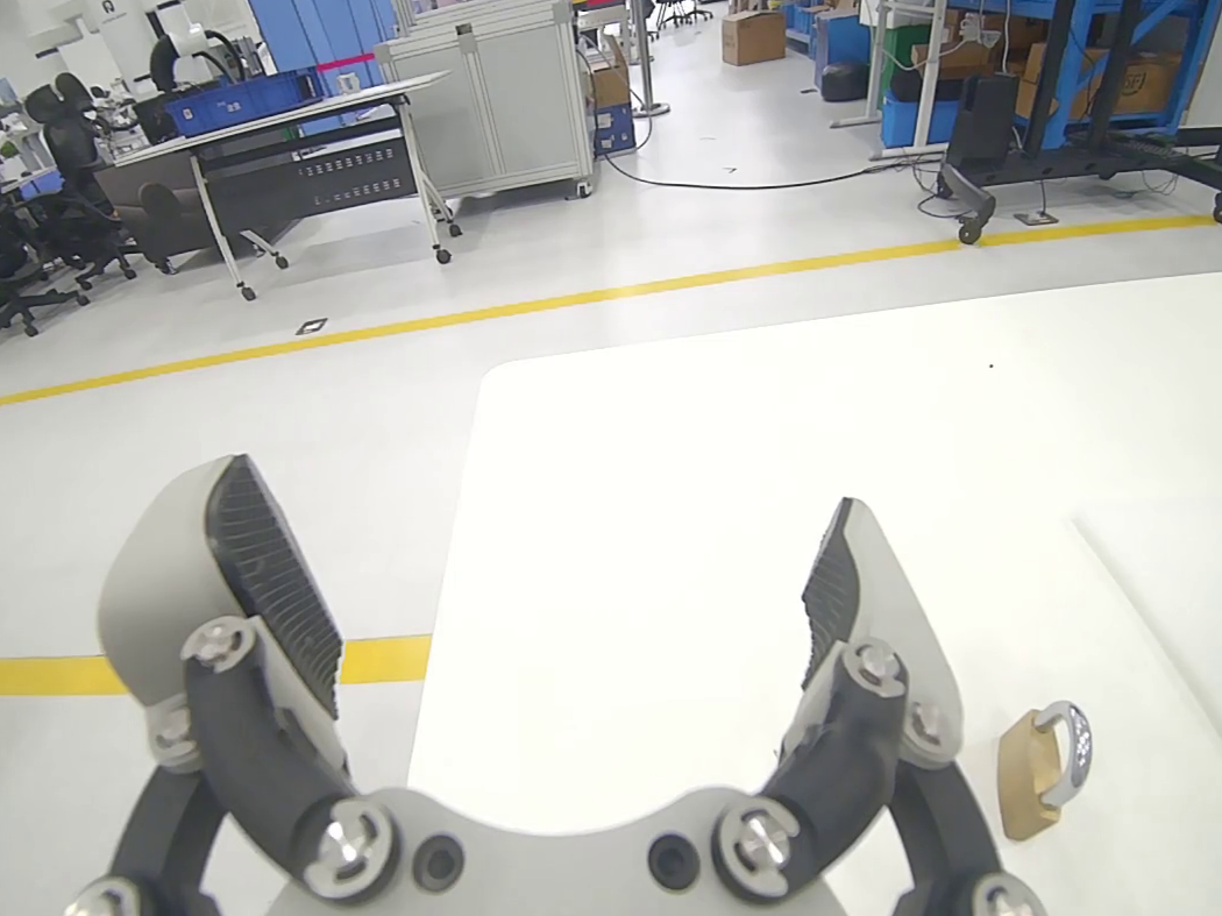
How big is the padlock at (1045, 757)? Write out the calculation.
Physical size ≈ 4.6 cm
Edge pixels: (1045, 709), (1045, 829)
Size in pixels = 829 − 709 = 120 px
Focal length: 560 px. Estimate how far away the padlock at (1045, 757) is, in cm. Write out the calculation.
Depth = focal length × physical size ÷ size in pixels = 560 × 4.6 ÷ 120 = 21.5 cm
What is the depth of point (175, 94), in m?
2.519
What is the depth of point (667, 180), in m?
2.833
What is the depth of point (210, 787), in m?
0.077
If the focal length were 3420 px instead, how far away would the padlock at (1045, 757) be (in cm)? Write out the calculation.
Depth = focal length × physical size ÷ size in pixels = 3420 × 4.6 ÷ 120 = 131.1 cm
